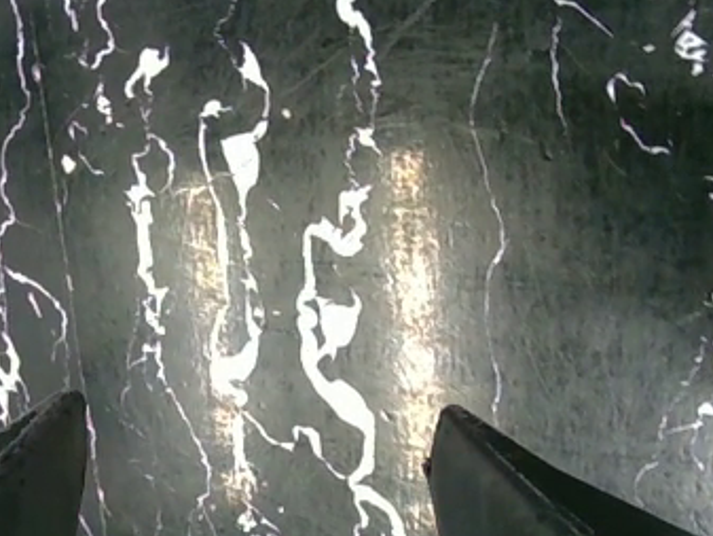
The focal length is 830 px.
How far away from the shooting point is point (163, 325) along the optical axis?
0.992ft

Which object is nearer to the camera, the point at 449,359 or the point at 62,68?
the point at 449,359

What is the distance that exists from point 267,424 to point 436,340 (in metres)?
0.074

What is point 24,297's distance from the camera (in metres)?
0.334

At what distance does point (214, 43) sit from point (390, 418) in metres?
0.133

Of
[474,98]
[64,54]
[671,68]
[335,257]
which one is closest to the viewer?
[671,68]

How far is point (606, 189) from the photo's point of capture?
0.739 ft

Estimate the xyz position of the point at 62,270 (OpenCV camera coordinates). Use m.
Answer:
(-0.117, 0.001, 0.321)

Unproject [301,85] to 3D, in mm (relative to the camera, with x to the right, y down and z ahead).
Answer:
(-17, -56, 258)

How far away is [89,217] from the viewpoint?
30.7cm

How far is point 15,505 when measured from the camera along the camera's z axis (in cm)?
10.2

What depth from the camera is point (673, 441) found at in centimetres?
23.1

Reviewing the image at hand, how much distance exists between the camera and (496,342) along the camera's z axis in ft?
0.811

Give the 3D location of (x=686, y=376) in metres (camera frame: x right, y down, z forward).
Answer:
(0.086, 0.028, 0.226)

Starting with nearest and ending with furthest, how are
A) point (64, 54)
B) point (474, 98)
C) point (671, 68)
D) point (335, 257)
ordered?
point (671, 68)
point (474, 98)
point (335, 257)
point (64, 54)

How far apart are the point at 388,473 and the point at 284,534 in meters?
0.054

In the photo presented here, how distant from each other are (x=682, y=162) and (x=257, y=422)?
0.161 meters

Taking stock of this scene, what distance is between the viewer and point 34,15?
0.299 metres

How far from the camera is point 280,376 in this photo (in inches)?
11.19

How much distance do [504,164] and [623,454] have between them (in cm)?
8.7

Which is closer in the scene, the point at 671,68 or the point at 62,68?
the point at 671,68

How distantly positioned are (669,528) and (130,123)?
241 mm

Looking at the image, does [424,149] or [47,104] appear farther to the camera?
[47,104]
